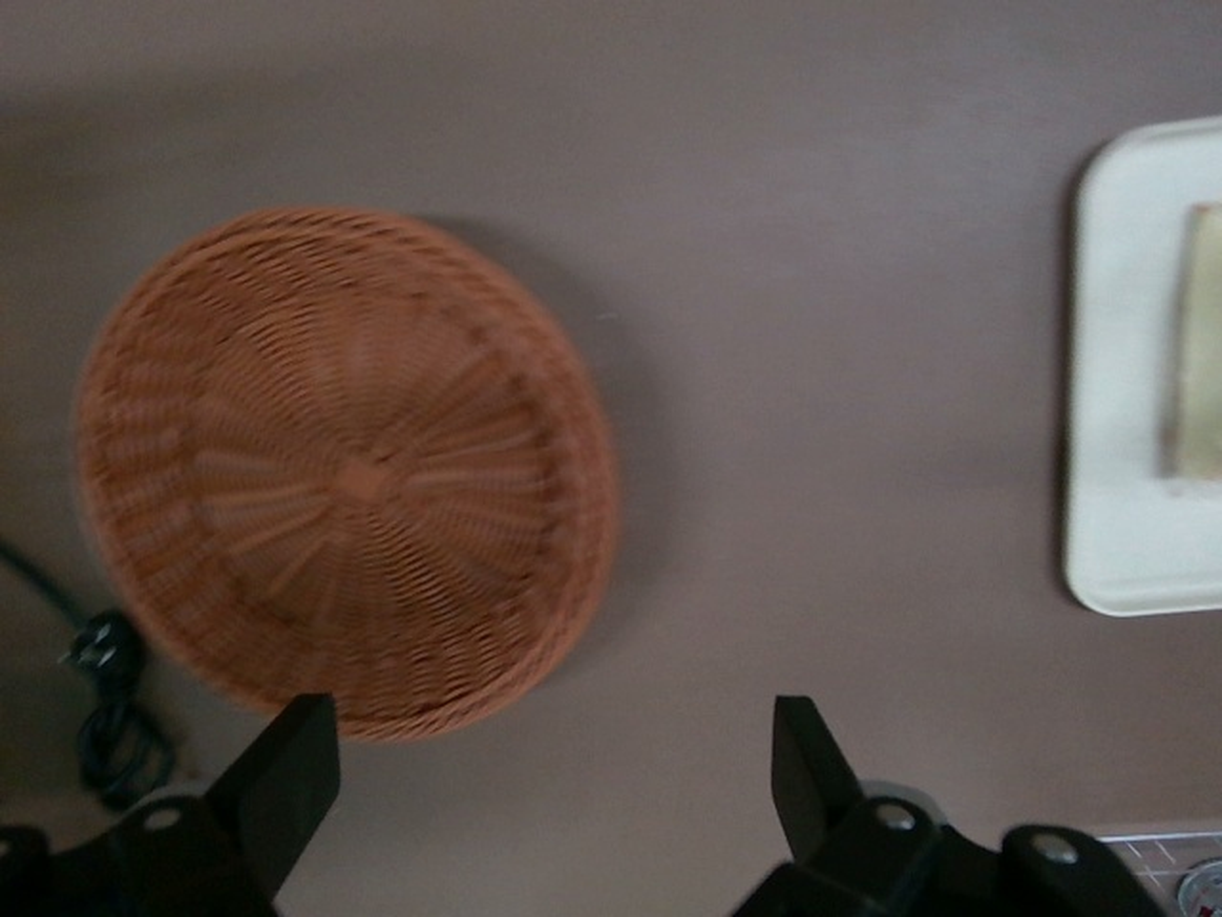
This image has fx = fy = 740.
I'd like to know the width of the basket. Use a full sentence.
The basket is approximately 0.288 m in width.
